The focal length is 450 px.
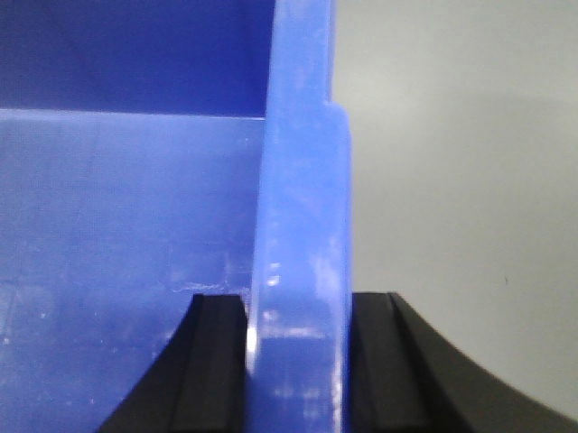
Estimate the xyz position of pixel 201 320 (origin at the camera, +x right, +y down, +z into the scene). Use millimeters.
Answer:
(-19, 26, 98)

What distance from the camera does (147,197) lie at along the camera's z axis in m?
0.294

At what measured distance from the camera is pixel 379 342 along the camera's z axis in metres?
0.092

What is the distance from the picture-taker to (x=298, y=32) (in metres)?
0.125

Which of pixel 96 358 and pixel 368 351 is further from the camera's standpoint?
pixel 96 358

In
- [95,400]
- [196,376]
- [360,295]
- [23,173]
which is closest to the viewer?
[196,376]

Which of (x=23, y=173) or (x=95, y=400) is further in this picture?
(x=23, y=173)

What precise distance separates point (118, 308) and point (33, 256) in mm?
68

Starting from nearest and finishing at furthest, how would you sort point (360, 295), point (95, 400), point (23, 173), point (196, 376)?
point (196, 376) < point (360, 295) < point (95, 400) < point (23, 173)

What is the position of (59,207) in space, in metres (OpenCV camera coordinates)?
(-0.150, 0.004, 0.296)

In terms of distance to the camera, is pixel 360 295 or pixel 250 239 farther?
pixel 250 239

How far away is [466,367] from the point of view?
0.079m

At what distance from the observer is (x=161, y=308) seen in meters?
0.267

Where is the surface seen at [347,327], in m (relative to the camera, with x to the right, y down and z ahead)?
(0.013, 0.027, 0.097)

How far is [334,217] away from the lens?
0.337 feet

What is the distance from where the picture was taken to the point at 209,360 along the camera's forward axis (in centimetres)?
8.5

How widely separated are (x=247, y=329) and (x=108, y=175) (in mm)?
237

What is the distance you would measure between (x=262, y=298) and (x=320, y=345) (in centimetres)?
1.6

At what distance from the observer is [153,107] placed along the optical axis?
305mm

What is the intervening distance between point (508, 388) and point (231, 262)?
21.6 cm

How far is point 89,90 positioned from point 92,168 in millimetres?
51

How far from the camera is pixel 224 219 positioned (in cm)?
28.8

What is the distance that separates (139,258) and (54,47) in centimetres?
13.1
